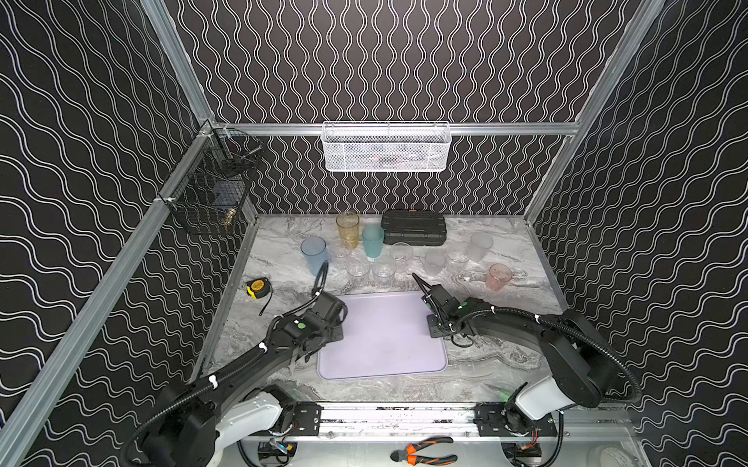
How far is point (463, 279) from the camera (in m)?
1.036
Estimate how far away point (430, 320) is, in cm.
83.0
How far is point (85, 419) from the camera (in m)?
0.545
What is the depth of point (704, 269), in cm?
57.5
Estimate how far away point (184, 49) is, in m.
0.783
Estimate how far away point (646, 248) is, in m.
0.701
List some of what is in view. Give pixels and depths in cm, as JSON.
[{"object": "black wire basket", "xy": [208, 190], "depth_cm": 95.2}, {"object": "white wire basket", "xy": [376, 146], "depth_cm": 61.5}, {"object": "yellow black tape measure", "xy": [257, 287], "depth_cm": 97.5}, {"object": "orange handled pliers", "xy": [408, 454], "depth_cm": 70.0}, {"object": "white round lid", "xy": [606, 455], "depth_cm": 71.4}]
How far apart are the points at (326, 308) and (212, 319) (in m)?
0.566
